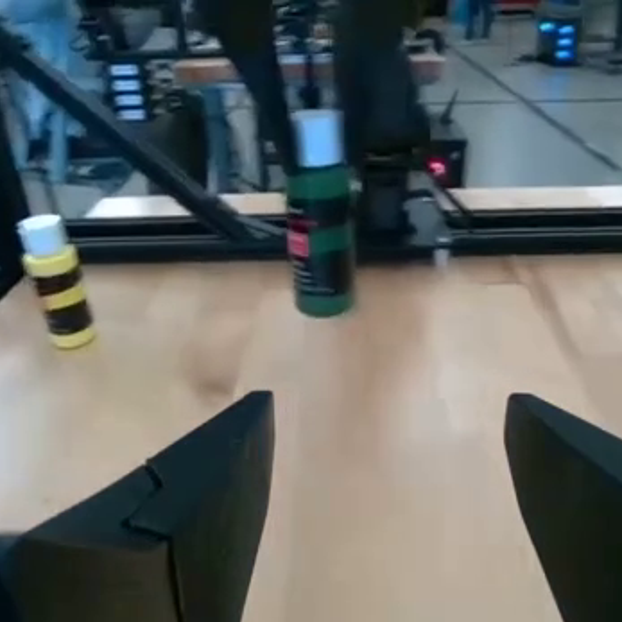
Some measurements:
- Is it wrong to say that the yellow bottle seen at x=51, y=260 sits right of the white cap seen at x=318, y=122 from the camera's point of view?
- Yes.
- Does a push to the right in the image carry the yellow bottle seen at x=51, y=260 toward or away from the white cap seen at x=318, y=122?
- Toward.
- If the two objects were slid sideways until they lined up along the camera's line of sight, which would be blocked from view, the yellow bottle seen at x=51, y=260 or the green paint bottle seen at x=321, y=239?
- The yellow bottle.
